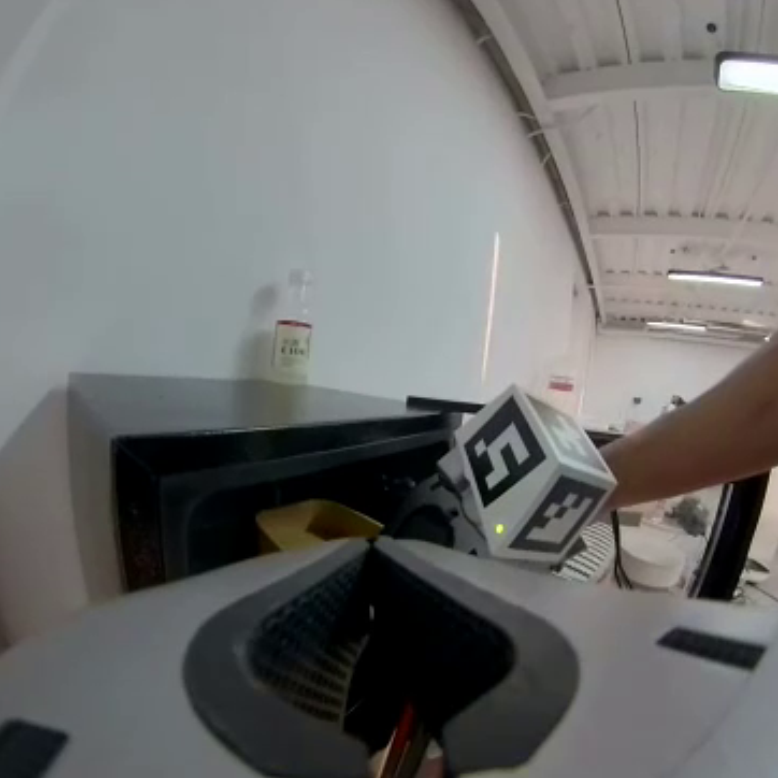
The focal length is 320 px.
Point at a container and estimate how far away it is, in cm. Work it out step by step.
Pixel: (308, 527)
Endpoints: (260, 532), (364, 514)
Size in pixels = √((364 − 260)² + (532 − 514)²) = 106 px
True size ≈ 11.9 cm
Distance = focal length × true size ÷ size in pixels = 320 × 11.9 ÷ 106 = 35.9 cm
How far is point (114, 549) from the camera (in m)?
0.121
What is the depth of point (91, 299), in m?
0.348
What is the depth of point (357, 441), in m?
0.245
